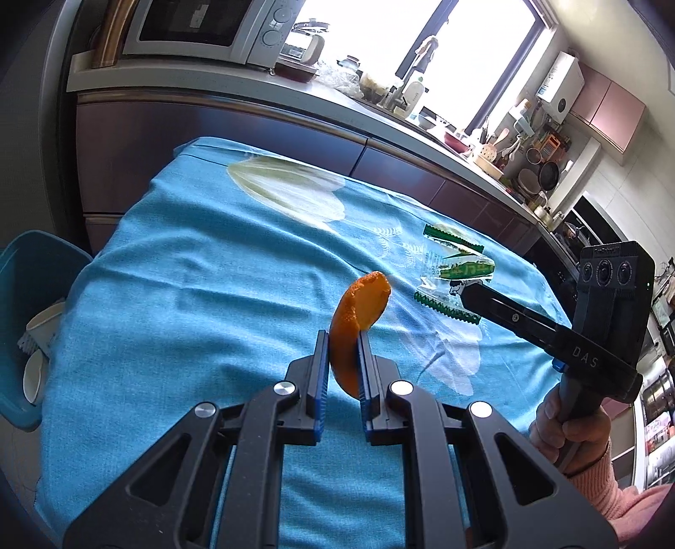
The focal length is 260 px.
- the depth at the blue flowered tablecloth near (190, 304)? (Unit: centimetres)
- Depth: 15.1 centimetres.
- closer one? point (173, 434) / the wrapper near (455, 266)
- Point (173, 434) is closest.
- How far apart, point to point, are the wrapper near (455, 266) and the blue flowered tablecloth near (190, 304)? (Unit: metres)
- My estimate is 0.181 metres.
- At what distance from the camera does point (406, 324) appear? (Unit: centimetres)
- Depth: 23.2 centimetres.
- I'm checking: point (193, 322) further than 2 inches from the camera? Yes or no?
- Yes
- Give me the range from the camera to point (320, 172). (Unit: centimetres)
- It's 34.6 centimetres away.
